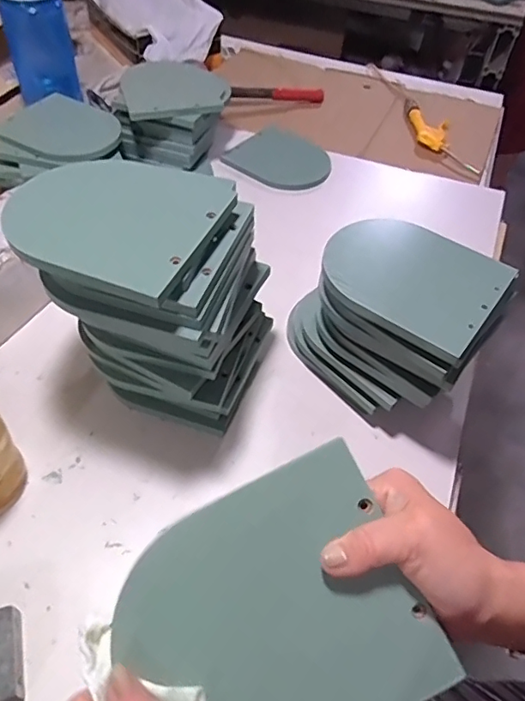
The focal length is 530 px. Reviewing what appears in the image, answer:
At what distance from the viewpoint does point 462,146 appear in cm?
129.8

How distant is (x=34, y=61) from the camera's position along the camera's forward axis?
92.4 centimetres

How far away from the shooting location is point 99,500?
0.534 meters

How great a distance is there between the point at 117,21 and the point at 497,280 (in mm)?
1143

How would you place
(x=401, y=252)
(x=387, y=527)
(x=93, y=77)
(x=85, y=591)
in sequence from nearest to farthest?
(x=387, y=527) < (x=85, y=591) < (x=401, y=252) < (x=93, y=77)

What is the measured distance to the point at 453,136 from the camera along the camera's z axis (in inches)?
51.01

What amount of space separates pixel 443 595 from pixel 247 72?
132.4cm

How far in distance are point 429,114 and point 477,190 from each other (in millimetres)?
456

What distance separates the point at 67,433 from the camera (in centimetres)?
57.7

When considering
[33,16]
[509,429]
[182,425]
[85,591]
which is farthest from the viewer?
[509,429]

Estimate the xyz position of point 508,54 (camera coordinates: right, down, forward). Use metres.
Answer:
(0.896, -1.079, 1.908)

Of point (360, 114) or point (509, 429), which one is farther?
point (509, 429)

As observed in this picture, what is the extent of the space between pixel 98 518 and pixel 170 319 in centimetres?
23.3

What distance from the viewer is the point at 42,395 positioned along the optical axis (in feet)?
1.977

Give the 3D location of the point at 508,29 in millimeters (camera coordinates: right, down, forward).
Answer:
(836, -1091, 1779)

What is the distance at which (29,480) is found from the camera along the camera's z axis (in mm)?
542

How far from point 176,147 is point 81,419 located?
20.20 inches

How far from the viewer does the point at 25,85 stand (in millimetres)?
958

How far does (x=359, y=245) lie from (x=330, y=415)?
20.2cm

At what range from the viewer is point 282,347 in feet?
2.219

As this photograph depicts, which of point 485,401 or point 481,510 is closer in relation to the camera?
point 481,510

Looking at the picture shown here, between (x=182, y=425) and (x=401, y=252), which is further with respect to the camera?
(x=182, y=425)

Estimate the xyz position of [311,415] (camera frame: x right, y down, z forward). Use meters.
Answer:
(0.058, 0.076, 0.617)
